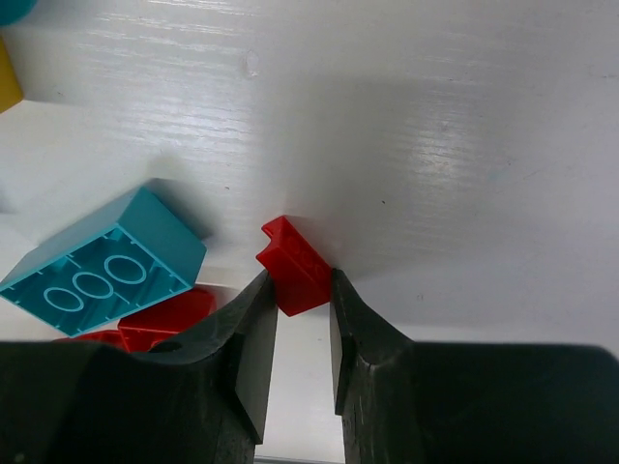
(1) I need to know: is pixel (511, 210) nearer the camera than pixel (499, 27) is? Write 1 for yes and 0 for no.
Solution: 0
(2) How far away from the viewer does pixel (343, 260) sit?
Solution: 14.3 centimeters
(3) How far from the camera would you say pixel (171, 255) is?
Solution: 11.9 centimeters
(4) How far away does pixel (93, 216) sit from the point where this was shot?
Solution: 12.8 centimeters
(5) which one closer to camera, pixel (218, 318) or pixel (216, 286)?
Solution: pixel (218, 318)
